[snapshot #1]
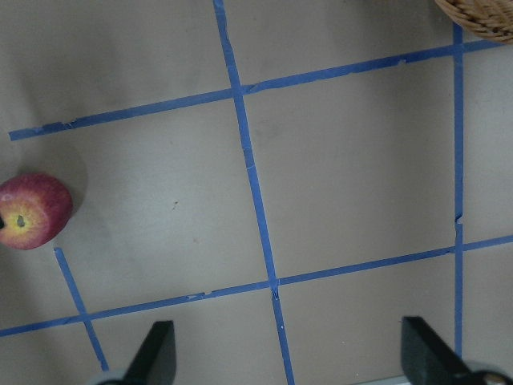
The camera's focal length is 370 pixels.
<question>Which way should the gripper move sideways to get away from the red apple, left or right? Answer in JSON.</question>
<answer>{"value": "right"}</answer>
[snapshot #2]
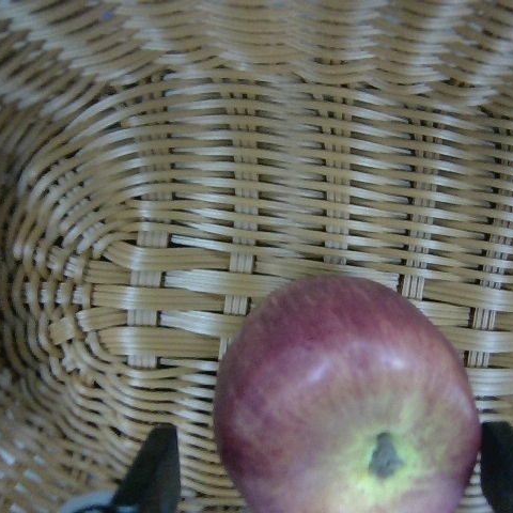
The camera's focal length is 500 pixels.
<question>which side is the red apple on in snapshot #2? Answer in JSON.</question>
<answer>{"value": "right"}</answer>
